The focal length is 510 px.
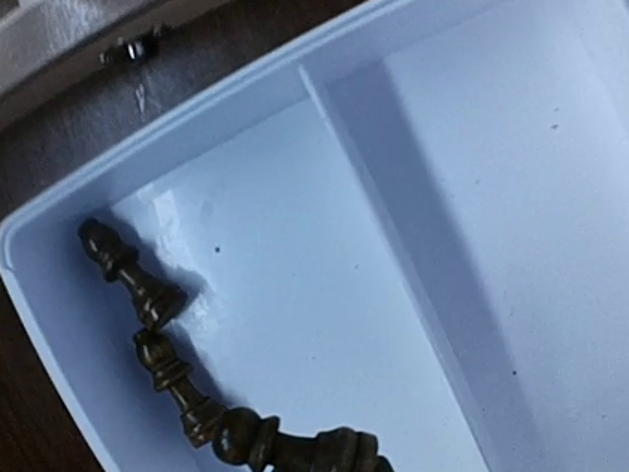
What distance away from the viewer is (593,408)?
143 millimetres

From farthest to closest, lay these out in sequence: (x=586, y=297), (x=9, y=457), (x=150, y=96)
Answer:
(x=9, y=457)
(x=150, y=96)
(x=586, y=297)

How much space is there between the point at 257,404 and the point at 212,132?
0.292 feet

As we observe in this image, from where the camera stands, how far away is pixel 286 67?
11.4 centimetres

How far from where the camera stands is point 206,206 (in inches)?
6.15

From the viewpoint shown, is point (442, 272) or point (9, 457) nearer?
point (442, 272)

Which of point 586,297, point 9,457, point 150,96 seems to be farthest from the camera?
point 9,457

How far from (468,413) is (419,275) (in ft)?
0.159

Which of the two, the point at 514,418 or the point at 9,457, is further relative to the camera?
the point at 9,457

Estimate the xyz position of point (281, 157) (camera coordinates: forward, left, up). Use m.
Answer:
(0.150, 0.010, 0.023)

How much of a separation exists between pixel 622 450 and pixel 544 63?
5.20 inches

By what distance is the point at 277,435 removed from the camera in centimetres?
8.4

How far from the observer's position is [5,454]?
0.646ft

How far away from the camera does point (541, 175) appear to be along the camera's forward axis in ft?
0.452

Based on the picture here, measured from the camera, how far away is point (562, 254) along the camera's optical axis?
139 millimetres

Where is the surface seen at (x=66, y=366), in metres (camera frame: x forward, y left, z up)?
(0.135, 0.073, -0.039)

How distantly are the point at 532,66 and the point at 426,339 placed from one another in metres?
0.088

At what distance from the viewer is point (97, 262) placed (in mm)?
156

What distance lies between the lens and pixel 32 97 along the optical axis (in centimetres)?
15.6

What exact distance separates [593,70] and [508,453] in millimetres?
125

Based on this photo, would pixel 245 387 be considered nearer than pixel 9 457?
Yes

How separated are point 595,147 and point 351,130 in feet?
0.242

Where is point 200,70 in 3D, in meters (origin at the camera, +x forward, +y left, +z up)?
(0.155, 0.037, 0.053)
